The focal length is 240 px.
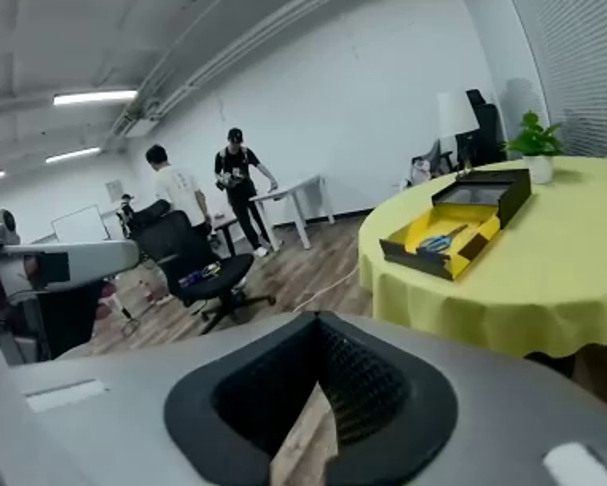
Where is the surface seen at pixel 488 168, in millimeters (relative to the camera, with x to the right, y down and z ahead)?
(849, -307, 886)

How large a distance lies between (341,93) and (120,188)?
20.067 ft

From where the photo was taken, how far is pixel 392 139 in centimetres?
256.2

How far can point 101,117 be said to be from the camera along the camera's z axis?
4.05 m

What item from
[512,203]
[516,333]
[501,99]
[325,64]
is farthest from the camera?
[325,64]

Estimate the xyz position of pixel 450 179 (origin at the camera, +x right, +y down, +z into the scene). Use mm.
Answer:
(674, -270, 961)

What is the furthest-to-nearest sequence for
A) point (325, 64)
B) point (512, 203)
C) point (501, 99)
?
point (325, 64) → point (501, 99) → point (512, 203)

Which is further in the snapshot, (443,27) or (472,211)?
(443,27)

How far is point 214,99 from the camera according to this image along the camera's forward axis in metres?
3.62

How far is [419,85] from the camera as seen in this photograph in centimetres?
210.5

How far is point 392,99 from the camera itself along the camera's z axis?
2.33m

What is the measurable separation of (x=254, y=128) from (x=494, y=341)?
3.87 m

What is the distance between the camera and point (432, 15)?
163.1 cm

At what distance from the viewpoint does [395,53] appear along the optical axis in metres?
2.04

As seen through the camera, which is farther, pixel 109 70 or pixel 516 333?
pixel 109 70

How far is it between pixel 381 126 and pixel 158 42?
3.77m

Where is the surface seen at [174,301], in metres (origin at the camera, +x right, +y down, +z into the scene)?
(-1.480, 0.721, 2.675)

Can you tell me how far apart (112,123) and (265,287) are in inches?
224.20

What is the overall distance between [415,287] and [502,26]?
1.95 m

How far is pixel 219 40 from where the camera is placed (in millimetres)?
2880

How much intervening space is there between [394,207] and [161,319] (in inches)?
100.05

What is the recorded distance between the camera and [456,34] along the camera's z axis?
1.62 metres

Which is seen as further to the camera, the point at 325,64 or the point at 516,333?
the point at 325,64
